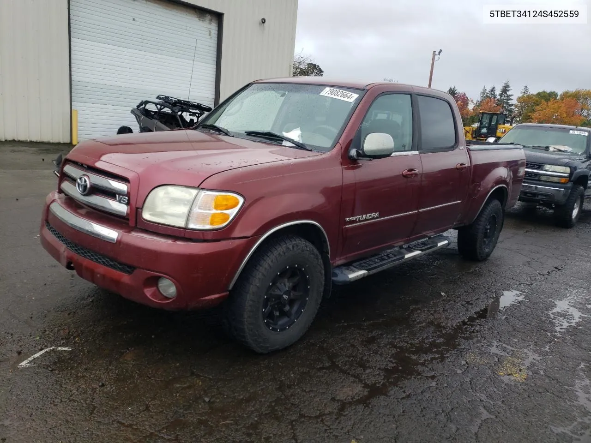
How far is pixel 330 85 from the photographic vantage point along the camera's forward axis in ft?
13.0

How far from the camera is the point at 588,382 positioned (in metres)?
3.25

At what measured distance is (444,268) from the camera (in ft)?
18.2

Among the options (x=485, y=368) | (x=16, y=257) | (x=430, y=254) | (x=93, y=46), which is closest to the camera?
(x=485, y=368)

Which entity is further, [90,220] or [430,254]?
[430,254]

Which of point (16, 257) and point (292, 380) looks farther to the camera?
point (16, 257)

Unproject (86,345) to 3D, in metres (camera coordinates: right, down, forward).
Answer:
(-1.36, 0.81, 3.09)

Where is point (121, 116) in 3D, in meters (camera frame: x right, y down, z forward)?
(-4.90, -2.95, 13.28)

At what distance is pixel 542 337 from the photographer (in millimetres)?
3914

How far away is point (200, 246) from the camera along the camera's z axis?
2627mm

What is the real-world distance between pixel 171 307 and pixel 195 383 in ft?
1.62

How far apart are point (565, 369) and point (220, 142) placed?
118 inches

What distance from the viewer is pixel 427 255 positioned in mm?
6059

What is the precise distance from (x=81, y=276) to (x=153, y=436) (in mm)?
1146

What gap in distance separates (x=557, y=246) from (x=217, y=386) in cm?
629

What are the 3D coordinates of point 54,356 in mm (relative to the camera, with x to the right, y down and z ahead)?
(-1496, 837, 2930)

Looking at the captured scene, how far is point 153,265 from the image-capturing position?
8.59ft

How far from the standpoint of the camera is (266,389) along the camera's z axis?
2812 mm

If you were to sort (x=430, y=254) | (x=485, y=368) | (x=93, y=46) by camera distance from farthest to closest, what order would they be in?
(x=93, y=46)
(x=430, y=254)
(x=485, y=368)

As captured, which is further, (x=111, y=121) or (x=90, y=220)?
(x=111, y=121)

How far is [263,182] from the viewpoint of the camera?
9.43 feet

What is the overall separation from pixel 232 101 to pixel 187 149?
1469mm

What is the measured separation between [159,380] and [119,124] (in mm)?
11943
